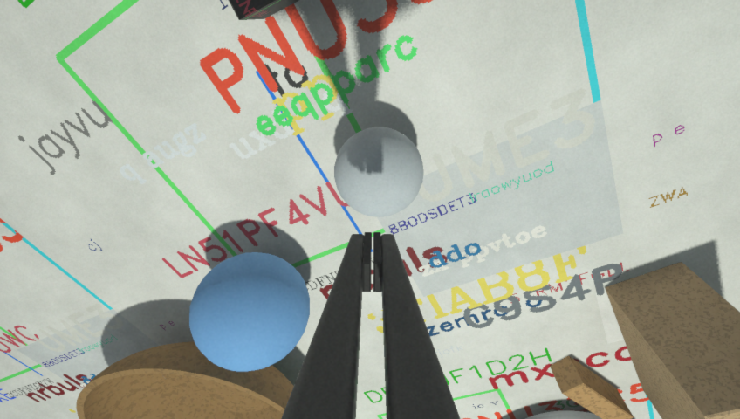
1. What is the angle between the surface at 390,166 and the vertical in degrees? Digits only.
54
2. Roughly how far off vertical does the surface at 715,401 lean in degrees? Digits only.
0
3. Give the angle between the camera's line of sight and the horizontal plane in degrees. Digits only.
59
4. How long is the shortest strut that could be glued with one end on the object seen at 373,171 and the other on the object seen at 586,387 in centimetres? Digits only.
19.5
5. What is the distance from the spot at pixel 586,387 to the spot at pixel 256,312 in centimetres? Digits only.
23.4
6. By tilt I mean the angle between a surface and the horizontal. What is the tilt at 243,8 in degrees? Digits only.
1
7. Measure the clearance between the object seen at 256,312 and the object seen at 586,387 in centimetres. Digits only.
19.4
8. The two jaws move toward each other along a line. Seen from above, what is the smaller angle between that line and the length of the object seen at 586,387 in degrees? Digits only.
38
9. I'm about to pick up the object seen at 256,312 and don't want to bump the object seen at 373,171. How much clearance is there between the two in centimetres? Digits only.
5.8
